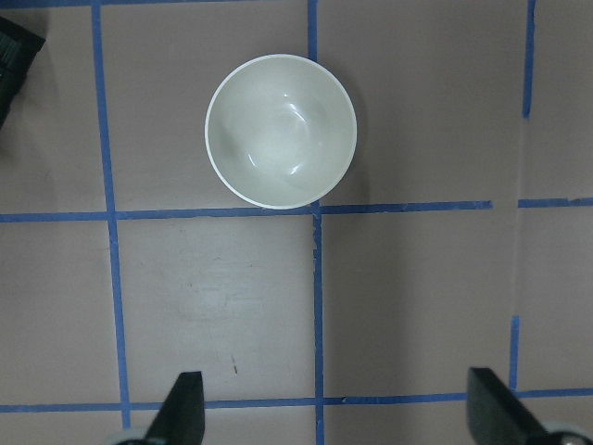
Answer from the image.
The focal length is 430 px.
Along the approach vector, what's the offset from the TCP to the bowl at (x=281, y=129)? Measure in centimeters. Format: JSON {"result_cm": 34.7}
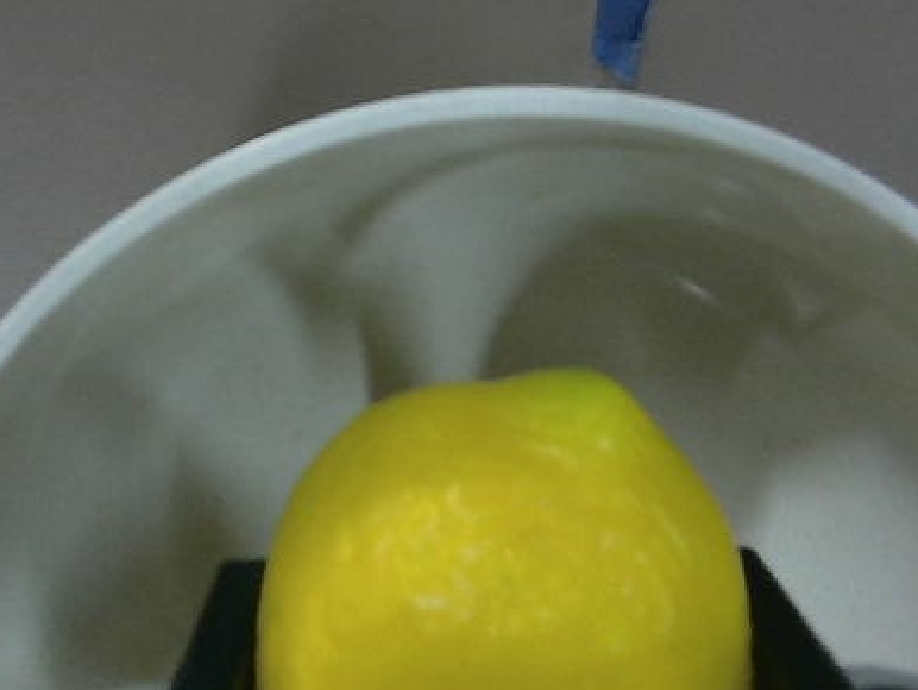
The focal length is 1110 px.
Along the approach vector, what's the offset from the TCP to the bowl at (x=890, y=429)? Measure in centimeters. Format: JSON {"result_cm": 3.2}
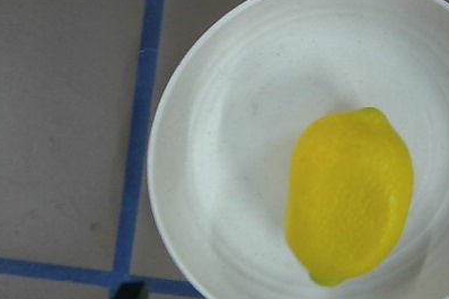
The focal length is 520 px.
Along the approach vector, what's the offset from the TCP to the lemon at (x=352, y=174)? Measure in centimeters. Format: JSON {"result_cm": 7.9}
